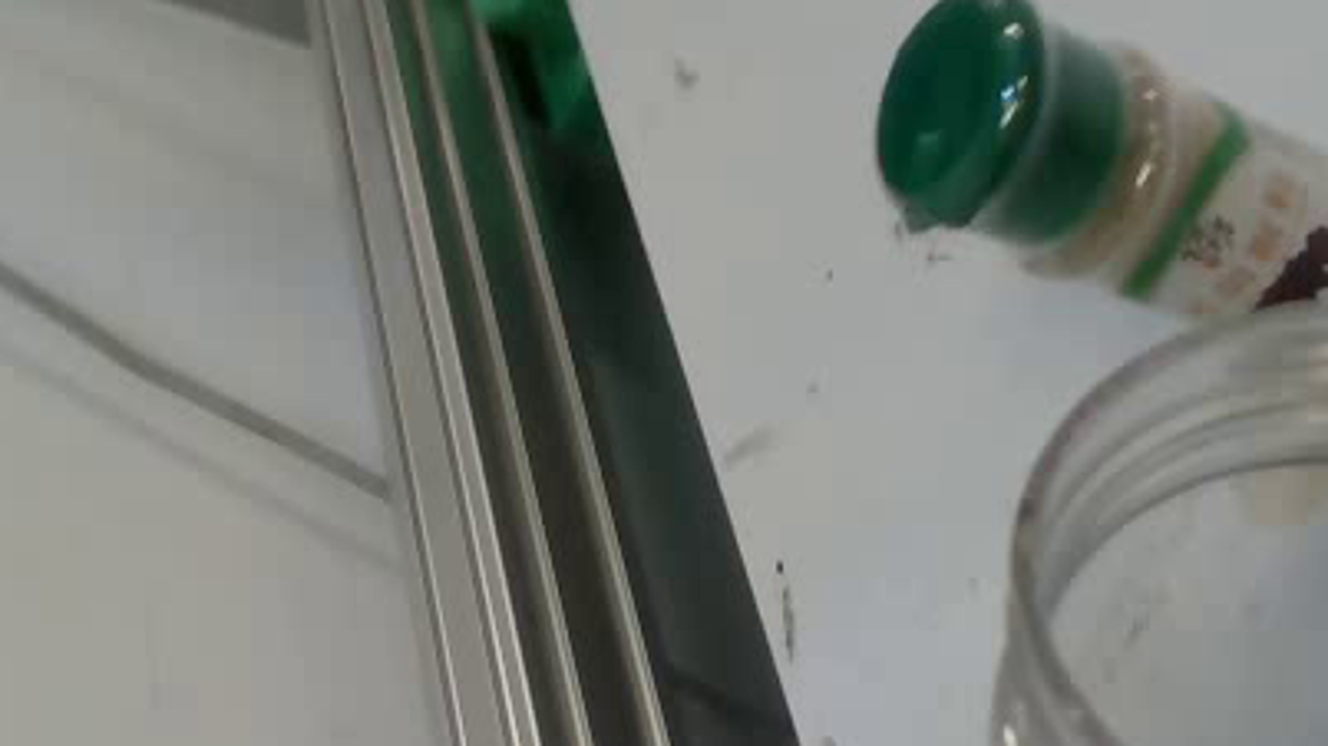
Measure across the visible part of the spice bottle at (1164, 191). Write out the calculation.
Physical size ≈ 3.5 cm
Edge pixels: (1114, 293), (1212, 94)
Size in the image = sqrt((1212 - 1114)^2 + (293 - 94)^2) = 222 px
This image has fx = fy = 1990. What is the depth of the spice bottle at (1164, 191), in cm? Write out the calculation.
Distance from the camera = focal length * physical size / size in the image = 1990 * 3.5 / 222 = 31.4 cm
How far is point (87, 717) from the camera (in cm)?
64.2
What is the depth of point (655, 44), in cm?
61.3
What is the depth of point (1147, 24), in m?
0.43
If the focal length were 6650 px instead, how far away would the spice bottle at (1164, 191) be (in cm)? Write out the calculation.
Distance from the camera = focal length * physical size / size in the image = 6650 * 3.5 / 222 = 104.8 cm
